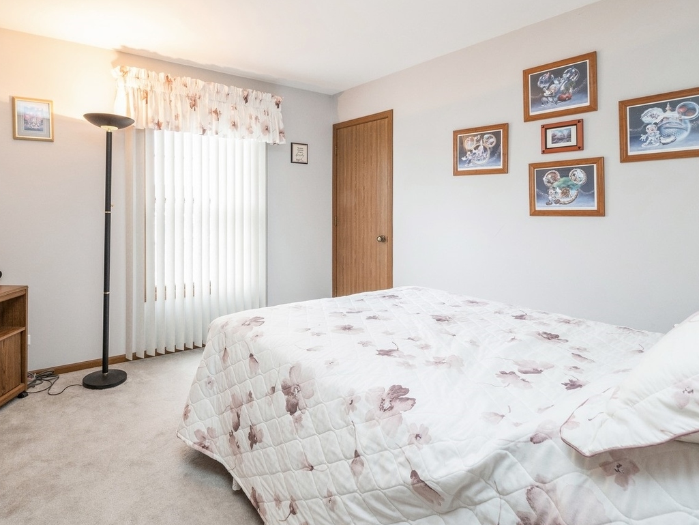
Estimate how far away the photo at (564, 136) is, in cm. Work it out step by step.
Edge pixels: (541, 136), (583, 136)
Real span: about 26.8 cm
Span in the image = 583 - 541 = 42 px
Focal length: about 400 px
Distance from the camera = focal length * real span / span in the image = 400 * 26.8 / 42 = 255.2 cm
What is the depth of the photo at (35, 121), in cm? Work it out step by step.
Edge pixels: (32, 98), (32, 140)
Real span: about 29.1 cm
Span in the image = 140 - 98 = 42 px
Distance from the camera = focal length * real span / span in the image = 400 * 29.1 / 42 = 277.1 cm
